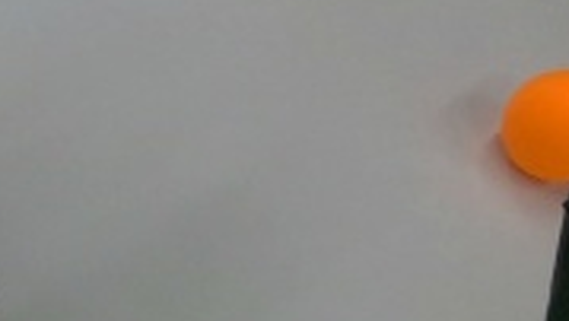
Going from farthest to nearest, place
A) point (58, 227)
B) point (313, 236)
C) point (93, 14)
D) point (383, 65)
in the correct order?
1. point (383, 65)
2. point (93, 14)
3. point (313, 236)
4. point (58, 227)

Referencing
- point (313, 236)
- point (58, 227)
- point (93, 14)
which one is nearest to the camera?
point (58, 227)

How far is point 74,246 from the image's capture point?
20.9 centimetres

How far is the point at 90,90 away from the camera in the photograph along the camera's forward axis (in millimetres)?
247

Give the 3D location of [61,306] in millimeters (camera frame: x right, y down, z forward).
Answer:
(-66, 43, 196)

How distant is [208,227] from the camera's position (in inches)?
8.87

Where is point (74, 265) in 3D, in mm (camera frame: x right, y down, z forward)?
(-65, 32, 205)

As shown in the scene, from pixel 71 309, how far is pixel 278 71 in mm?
126

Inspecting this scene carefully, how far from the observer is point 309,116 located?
265 millimetres

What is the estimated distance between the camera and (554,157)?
251 mm

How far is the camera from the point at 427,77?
0.962 ft

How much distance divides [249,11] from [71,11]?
0.073 metres

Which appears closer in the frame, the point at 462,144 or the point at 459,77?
the point at 462,144

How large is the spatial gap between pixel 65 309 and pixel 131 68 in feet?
0.331

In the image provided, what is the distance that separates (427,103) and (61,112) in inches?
5.60

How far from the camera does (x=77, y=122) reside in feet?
0.778

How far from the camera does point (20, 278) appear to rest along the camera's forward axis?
198 millimetres

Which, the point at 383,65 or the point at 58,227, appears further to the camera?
the point at 383,65

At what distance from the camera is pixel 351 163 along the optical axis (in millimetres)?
256

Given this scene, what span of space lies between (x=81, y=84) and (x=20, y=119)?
2.7 cm

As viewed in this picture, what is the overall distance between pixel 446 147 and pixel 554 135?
39 millimetres

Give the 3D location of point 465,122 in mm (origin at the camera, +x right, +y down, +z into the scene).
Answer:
(69, -15, 282)
